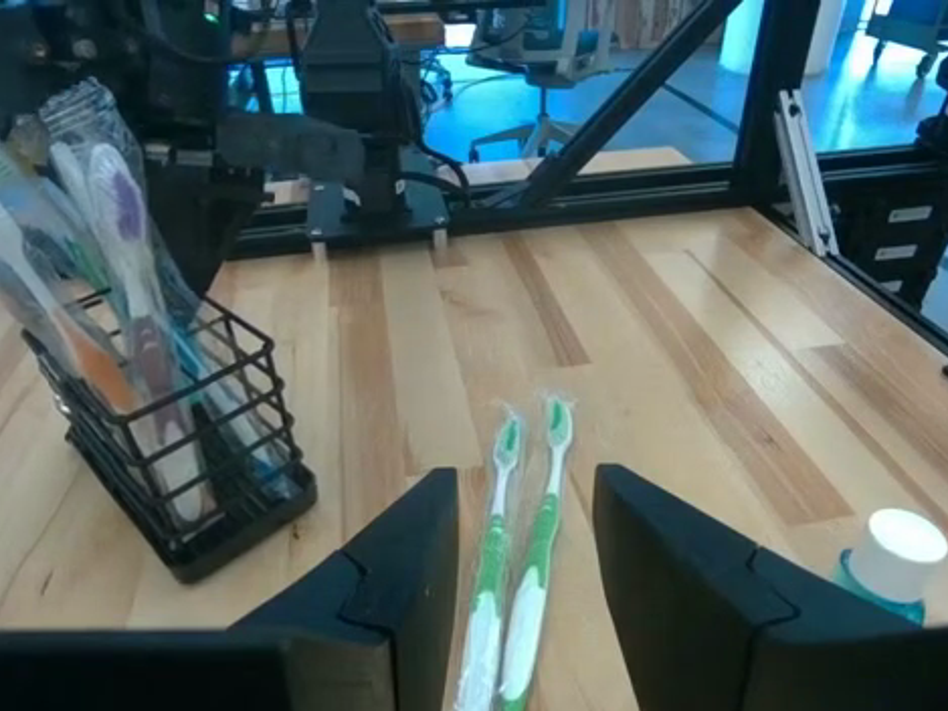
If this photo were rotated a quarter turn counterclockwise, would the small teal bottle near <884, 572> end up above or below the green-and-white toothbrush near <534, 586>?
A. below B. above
B

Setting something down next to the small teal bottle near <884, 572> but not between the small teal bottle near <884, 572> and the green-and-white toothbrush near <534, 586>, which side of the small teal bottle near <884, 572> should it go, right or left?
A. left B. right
B

